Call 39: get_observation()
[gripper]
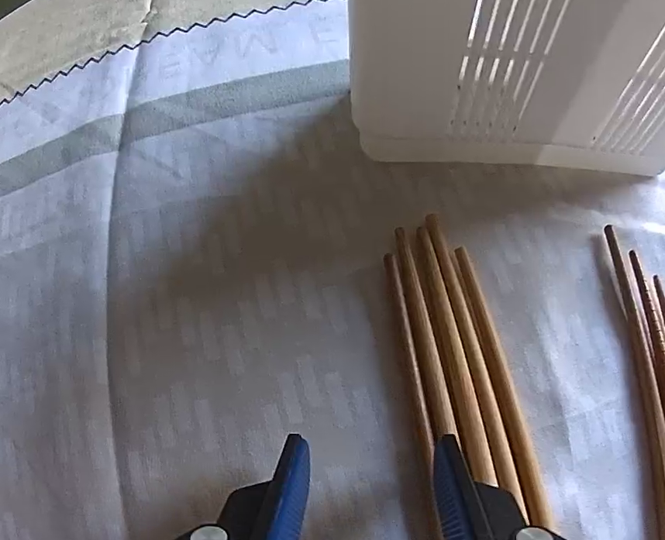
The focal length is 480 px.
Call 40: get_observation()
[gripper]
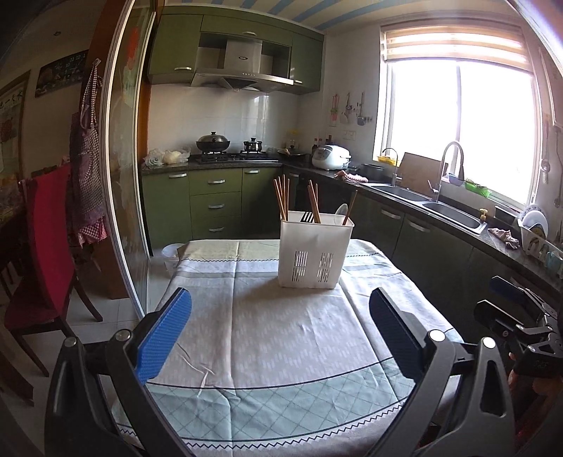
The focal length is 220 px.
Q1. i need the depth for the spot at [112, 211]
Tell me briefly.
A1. Somewhere near 27.4 in.

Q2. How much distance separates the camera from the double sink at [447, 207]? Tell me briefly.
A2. 41.9 in, roughly.

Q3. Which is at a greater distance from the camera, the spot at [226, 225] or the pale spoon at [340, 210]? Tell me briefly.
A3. Farther: the spot at [226, 225]

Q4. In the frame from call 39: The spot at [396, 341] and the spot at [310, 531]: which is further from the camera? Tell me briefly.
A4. Farther: the spot at [396, 341]

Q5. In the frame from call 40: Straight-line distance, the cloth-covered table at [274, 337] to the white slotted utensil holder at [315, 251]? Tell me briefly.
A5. Straight line: 7.3 in.

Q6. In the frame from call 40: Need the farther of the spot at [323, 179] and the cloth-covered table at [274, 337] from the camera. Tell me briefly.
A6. It's the spot at [323, 179].

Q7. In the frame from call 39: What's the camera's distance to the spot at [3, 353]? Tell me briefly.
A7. I'd say 6.1 in.

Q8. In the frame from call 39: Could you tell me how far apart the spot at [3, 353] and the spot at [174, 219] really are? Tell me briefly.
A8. 3.5 in

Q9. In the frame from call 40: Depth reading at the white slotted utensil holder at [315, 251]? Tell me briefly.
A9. The depth is 16.9 in.

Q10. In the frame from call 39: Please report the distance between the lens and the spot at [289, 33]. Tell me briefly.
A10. I'd estimate 8.2 in.

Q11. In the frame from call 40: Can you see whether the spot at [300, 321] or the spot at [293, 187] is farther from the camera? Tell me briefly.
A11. It would be the spot at [293, 187].

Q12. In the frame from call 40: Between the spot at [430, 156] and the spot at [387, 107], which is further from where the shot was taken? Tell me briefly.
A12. The spot at [387, 107] is deeper.

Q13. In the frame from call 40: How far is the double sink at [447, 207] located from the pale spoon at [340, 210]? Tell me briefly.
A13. I'd say 44.1 in.

